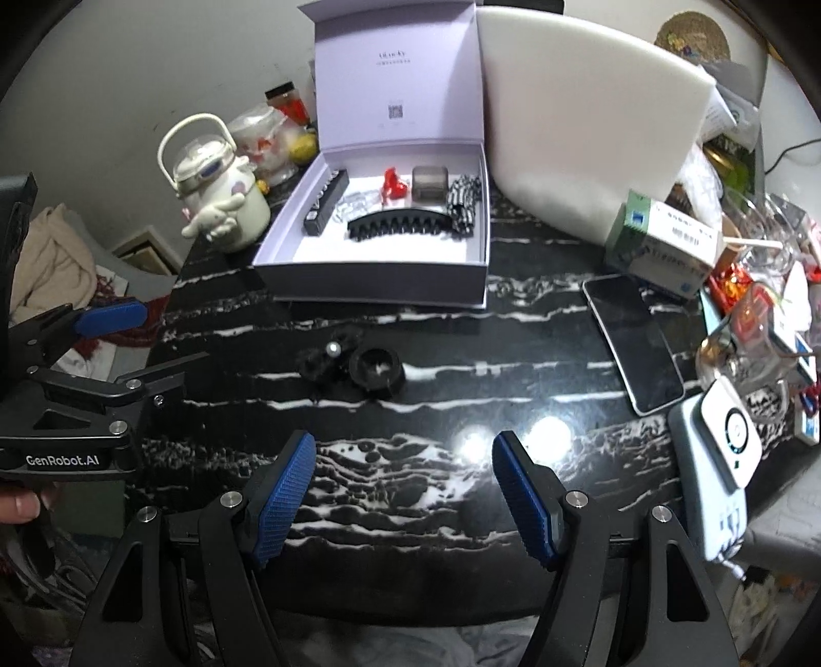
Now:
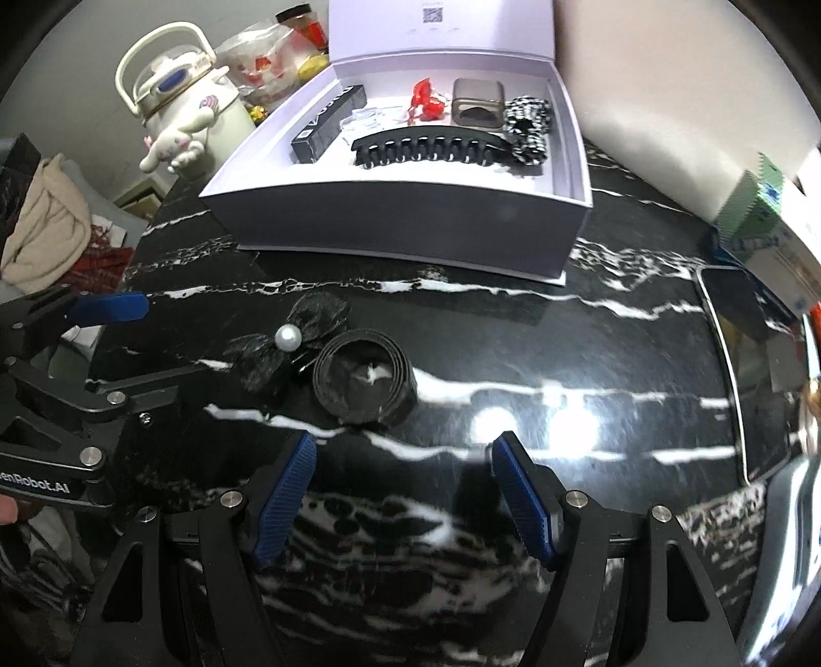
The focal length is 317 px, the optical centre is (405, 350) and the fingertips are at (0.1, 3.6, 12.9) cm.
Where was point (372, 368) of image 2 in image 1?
[378, 366]
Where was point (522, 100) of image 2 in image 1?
[459, 183]
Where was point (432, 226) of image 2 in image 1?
[404, 283]
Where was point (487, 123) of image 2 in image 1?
[436, 201]
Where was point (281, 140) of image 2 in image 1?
[296, 220]
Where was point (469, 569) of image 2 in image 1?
[448, 472]
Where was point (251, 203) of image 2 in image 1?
[288, 272]
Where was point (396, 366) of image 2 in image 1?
[394, 359]
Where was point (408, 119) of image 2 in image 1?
[381, 199]
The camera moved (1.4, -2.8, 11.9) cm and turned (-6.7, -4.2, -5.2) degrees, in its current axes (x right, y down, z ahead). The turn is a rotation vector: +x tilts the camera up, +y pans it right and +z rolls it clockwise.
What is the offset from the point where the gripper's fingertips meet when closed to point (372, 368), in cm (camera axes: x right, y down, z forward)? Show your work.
In image 1: (378, 366)
Lens distortion: small
With the camera's turn undone = (378, 366) rotated by (6.7, 4.2, 5.2) degrees = (402, 327)
Disparity in y = 327 - 368 = -41 px
Pixels from centre = 327 - 350 = -23 px
Depth = (focal length · move down - pixels from centre · move ahead) / disparity = (317 · (-2.8) - (-23) · 11.9) / (-41) = (-887.6 - (-273.7)) / (-41) = -613.9 / (-41) = 15.0 cm
Right of the camera = (x - centre x) · depth / focal length = (372 - 405) · 15.0 / 317 = -1.6 cm
Down from the camera = (y - centre y) · depth / focal length = (368 - 350) · 15.0 / 317 = 0.9 cm
From the fingertips = (right, down, depth) - fingertips = (-1.6, 0.9, 15.0) - (0.1, 3.6, 12.9) = (-1.7, -2.7, 2.1) cm
Between the fingers? no
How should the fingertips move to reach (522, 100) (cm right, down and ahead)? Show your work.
In image 1: (459, 183)
Lens distortion: too large to triangulate
Depth ≈ 17.3 cm
Right of the camera ≈ 9.0 cm
Down from the camera ≈ -19.0 cm
From the fingertips = (right, down, depth) - fingertips = (9.0, -19.0, 17.3) - (0.1, 3.6, 12.9) = (8.9, -22.6, 4.4) cm
Between the fingers? no
